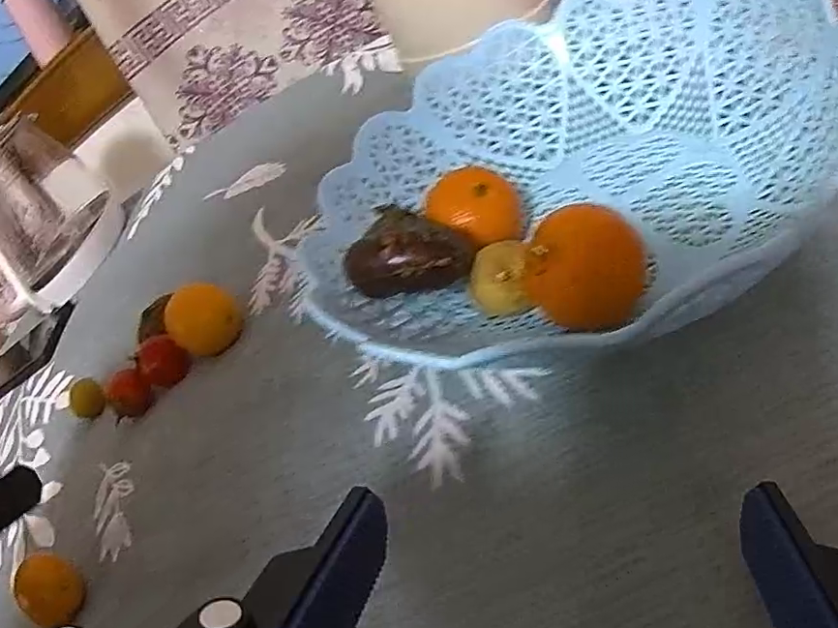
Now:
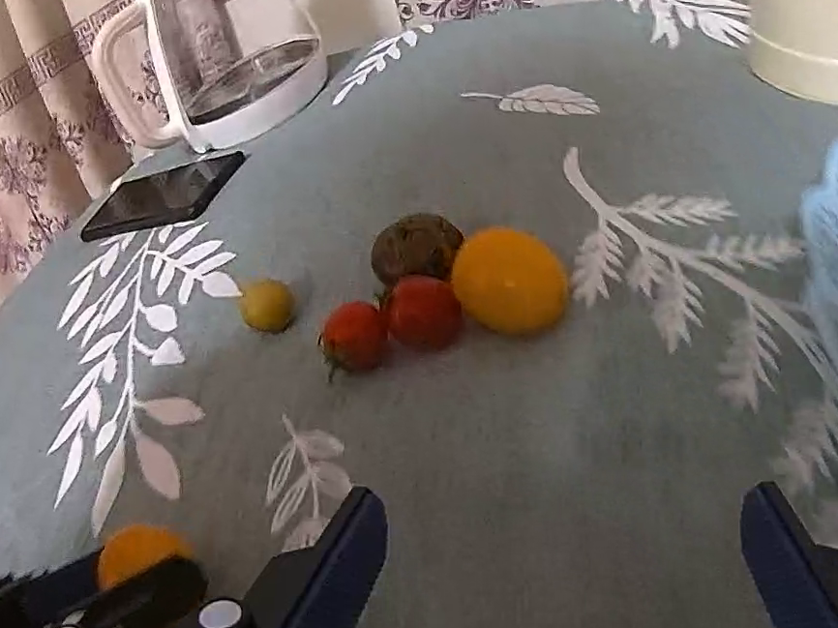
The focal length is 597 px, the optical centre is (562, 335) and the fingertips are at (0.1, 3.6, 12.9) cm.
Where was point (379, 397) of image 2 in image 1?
[147, 426]
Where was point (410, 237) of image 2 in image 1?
[152, 315]
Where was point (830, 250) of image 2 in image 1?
[364, 206]
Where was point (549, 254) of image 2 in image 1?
[220, 291]
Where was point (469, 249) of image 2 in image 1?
[170, 307]
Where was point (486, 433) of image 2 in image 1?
[203, 425]
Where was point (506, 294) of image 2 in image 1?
[196, 327]
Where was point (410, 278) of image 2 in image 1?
[147, 340]
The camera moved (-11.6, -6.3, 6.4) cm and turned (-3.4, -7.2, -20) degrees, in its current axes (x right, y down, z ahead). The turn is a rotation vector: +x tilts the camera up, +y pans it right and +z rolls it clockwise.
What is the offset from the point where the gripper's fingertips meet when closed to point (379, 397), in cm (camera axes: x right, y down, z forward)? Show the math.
Same point in image 1: (147, 426)
Lens distortion: too large to triangulate
Estimated depth ~ 21.7 cm
Right of the camera ~ -6.9 cm
Down from the camera ~ 2.3 cm
From the fingertips = (right, down, depth) - fingertips = (-6.9, 2.3, 21.7) - (0.1, 3.6, 12.9) = (-7.0, -1.3, 8.8) cm
Between the fingers? no
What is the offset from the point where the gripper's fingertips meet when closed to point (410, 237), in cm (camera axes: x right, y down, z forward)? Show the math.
Same point in image 1: (152, 315)
Lens distortion: too large to triangulate
Estimated depth ~ 25.0 cm
Right of the camera ~ -6.6 cm
Down from the camera ~ -4.3 cm
From the fingertips = (right, down, depth) - fingertips = (-6.6, -4.3, 25.0) - (0.1, 3.6, 12.9) = (-6.7, -7.9, 12.1) cm
Between the fingers? no
